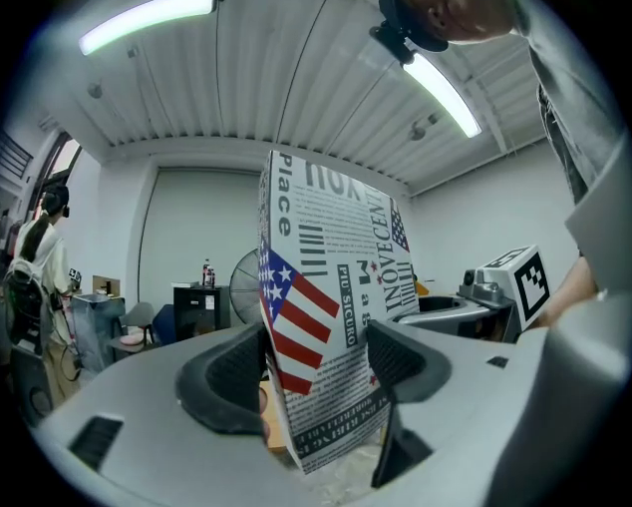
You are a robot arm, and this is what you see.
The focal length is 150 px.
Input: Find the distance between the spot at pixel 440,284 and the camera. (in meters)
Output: 2.053 m.
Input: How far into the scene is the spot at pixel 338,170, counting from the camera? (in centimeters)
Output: 195.7 cm.
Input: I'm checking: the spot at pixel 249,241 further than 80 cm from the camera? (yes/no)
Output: Yes.
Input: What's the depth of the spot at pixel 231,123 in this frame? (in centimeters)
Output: 123.0 cm.
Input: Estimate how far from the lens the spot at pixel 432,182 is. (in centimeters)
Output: 203.0 cm.
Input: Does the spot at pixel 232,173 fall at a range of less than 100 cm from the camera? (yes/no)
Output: No.
